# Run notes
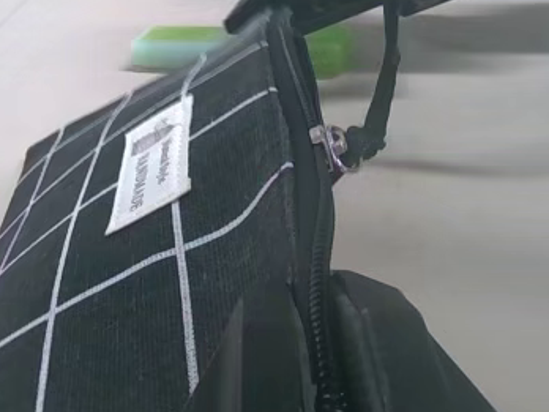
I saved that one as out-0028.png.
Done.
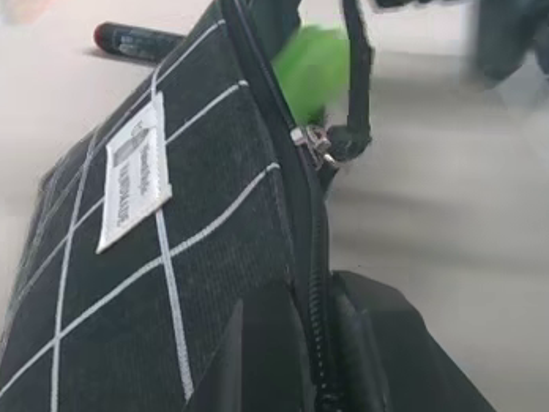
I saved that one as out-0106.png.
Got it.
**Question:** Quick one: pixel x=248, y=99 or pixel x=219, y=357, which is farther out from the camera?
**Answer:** pixel x=248, y=99

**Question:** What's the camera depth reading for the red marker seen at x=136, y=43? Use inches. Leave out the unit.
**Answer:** 15.5

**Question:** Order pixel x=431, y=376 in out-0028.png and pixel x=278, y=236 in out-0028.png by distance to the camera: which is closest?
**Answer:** pixel x=431, y=376 in out-0028.png

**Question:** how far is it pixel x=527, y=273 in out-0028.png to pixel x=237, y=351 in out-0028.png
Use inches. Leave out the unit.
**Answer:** 6.5

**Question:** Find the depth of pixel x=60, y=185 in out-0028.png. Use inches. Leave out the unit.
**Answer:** 8.8

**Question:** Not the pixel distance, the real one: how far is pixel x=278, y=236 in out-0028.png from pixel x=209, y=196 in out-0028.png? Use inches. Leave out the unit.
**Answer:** 1.3

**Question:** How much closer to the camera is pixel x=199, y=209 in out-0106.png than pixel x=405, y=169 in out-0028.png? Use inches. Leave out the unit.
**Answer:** 4.7

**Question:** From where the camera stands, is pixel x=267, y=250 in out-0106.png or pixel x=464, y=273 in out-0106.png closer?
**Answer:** pixel x=267, y=250 in out-0106.png

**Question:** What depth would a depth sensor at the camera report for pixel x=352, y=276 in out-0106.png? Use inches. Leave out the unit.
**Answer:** 3.4

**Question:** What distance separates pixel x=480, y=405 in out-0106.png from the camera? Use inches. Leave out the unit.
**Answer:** 2.6

